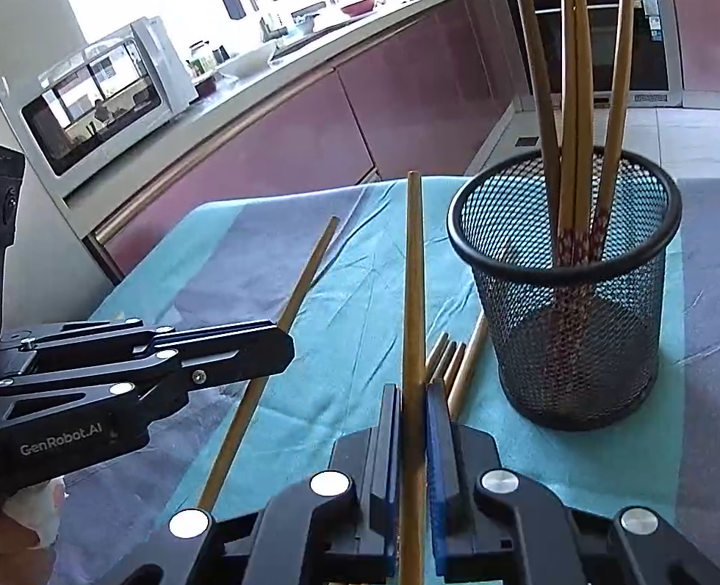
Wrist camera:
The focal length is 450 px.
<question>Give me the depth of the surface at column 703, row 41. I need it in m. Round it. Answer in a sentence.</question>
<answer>Measured from the camera, the surface at column 703, row 41 is 1.41 m away.</answer>
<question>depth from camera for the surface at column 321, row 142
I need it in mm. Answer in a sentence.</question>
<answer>The distance from the camera to the surface at column 321, row 142 is 1058 mm.</answer>
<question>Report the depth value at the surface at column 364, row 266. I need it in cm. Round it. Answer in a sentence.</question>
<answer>The estimated depth of the surface at column 364, row 266 from the camera is 34 cm.</answer>
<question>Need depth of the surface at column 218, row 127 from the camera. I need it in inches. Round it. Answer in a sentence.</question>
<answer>From where the picture was taken, the surface at column 218, row 127 is about 32 in away.</answer>
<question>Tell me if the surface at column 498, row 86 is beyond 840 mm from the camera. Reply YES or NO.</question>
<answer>YES.</answer>
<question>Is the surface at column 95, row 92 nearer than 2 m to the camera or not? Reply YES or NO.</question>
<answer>YES.</answer>
